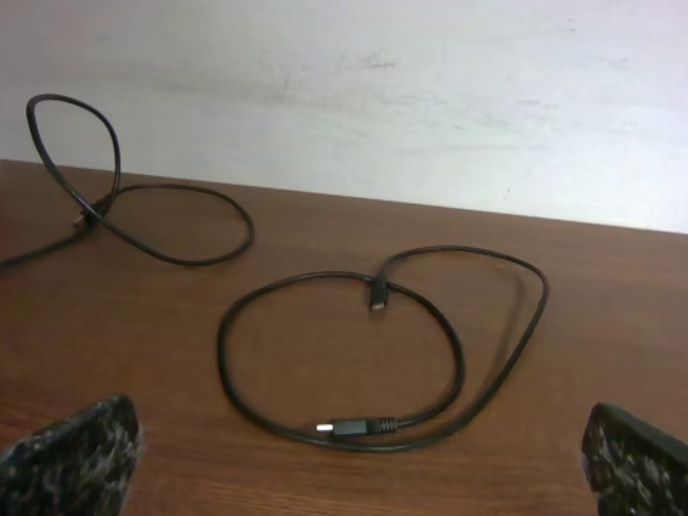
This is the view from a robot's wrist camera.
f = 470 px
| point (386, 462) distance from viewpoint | 28.4 centimetres |
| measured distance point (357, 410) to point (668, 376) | 25.6 centimetres |
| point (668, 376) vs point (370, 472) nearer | point (370, 472) |
